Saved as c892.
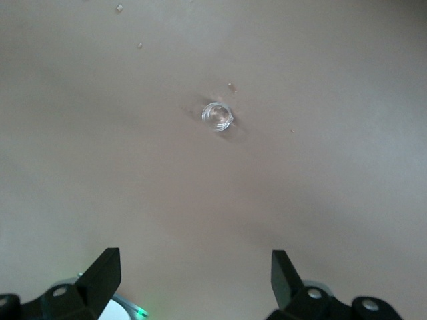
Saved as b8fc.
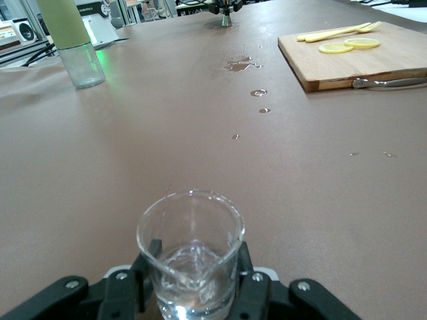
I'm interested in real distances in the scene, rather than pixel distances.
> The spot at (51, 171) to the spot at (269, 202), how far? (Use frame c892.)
~475 millimetres
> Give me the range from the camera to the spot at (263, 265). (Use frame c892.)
~562 millimetres
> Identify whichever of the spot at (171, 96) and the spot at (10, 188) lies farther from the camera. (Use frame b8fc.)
the spot at (171, 96)
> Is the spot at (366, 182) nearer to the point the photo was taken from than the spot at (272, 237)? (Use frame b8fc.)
nope
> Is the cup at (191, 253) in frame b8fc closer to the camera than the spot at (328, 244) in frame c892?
yep
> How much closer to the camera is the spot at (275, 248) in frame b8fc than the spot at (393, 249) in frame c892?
350 millimetres
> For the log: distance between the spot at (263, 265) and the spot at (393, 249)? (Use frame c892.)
~264 millimetres
